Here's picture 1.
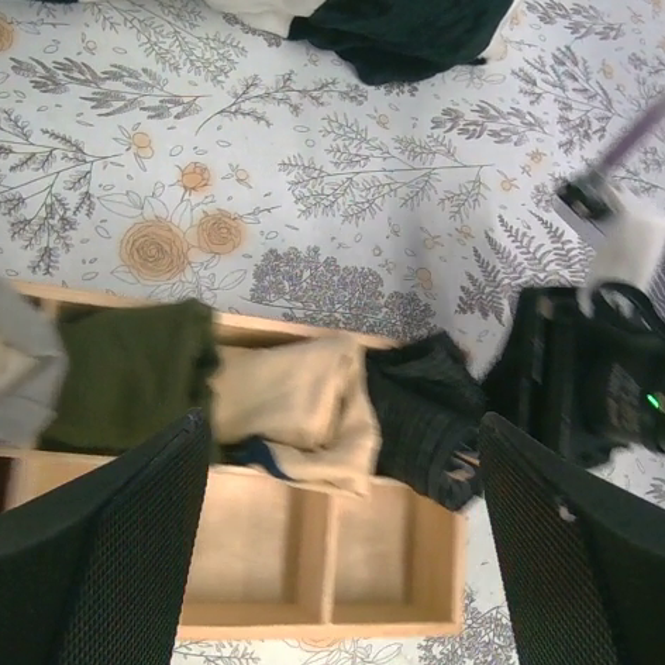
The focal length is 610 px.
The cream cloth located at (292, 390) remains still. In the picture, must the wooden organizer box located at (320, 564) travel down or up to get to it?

Up

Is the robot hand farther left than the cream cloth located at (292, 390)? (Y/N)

N

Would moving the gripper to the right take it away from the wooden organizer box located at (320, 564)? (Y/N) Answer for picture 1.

Y

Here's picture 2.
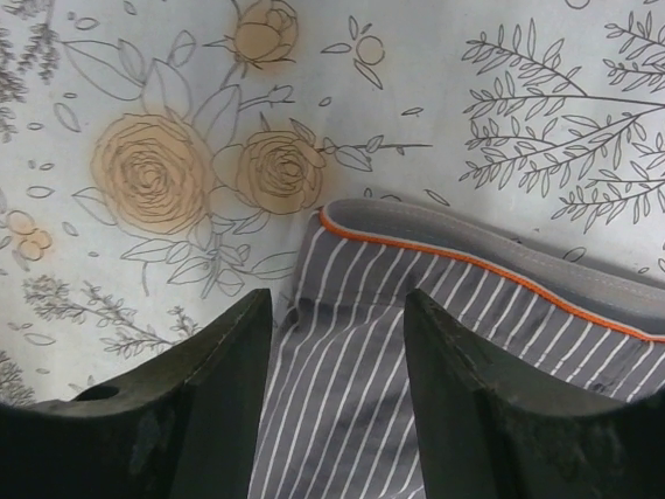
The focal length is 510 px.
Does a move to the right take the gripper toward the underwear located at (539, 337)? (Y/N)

Y

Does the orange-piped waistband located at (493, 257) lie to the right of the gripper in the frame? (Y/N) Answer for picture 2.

Y

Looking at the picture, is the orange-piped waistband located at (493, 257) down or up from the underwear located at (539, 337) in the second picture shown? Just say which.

Up

